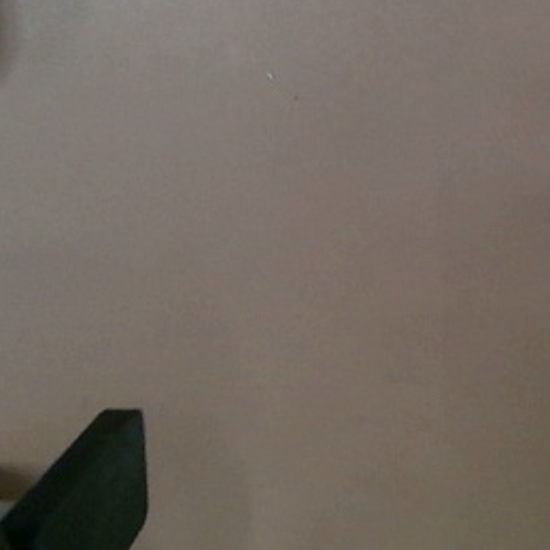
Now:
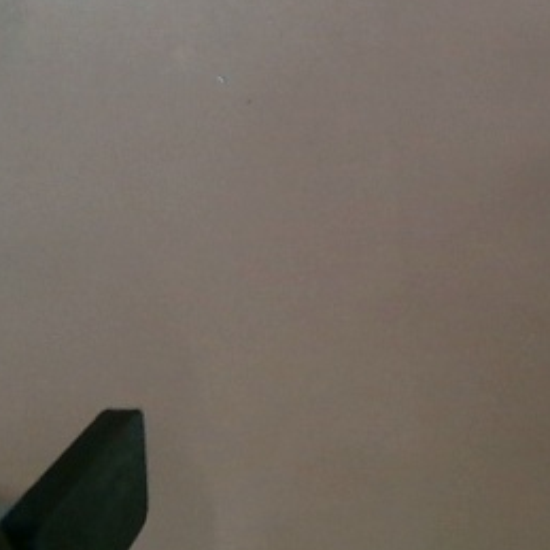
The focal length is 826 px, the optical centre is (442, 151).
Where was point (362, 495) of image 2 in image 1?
[396, 487]
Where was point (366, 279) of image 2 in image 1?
[405, 273]
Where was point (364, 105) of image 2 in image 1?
[407, 102]
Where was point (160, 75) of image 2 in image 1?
[212, 70]
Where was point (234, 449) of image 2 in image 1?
[273, 437]
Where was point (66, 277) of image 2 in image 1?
[117, 264]
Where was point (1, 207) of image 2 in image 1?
[56, 195]
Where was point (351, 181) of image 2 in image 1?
[393, 177]
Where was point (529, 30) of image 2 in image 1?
out of view
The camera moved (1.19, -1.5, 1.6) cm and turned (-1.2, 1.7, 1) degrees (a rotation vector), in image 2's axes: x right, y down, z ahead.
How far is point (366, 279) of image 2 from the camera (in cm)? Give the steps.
Same point in image 1: (405, 273)
Lens distortion: small
With the camera's turn undone = (405, 273) rotated by (1.2, -1.7, -1) degrees = (383, 256)
Parallax in y = 256 − 279 = -23 px
Pixels from centre = 256 − 151 = 105 px
Depth = (focal length × move down − pixels from centre × move ahead) ÷ parallax = (826 × (-1.5) − 105 × 1.6) ÷ (-23) = (-1239 − 168) ÷ (-23) = -1407 ÷ (-23) = 61.2 cm
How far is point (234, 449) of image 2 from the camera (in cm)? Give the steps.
Same point in image 1: (273, 437)
Lens distortion: small
With the camera's turn undone = (273, 437) rotated by (1.2, -1.7, -1) degrees = (253, 423)
Parallax in y = 423 − 449 = -26 px
Pixels from centre = 423 − 151 = 272 px
Depth = (focal length × move down − pixels from centre × move ahead) ÷ parallax = (826 × (-1.5) − 272 × 1.6) ÷ (-26) = (-1239 − 435.2) ÷ (-26) = -1674.2 ÷ (-26) = 64.4 cm
